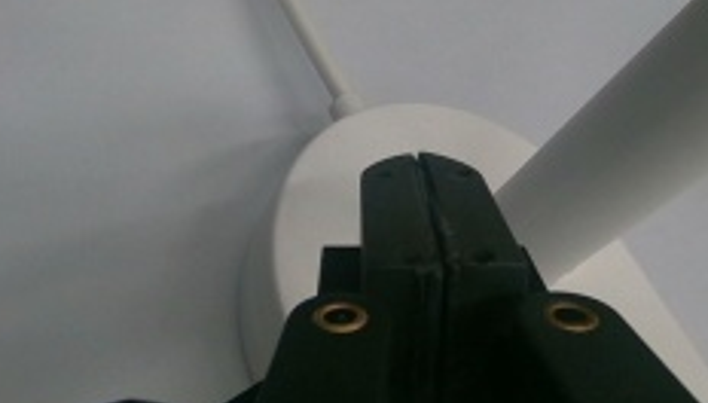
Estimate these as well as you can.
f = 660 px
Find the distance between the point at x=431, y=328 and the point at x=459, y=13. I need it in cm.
20.1 centimetres
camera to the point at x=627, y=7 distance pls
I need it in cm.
30.7 centimetres
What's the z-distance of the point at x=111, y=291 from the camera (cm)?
15.2 centimetres
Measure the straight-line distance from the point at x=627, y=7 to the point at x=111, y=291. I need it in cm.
26.5 centimetres
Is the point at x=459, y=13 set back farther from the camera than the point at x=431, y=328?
yes
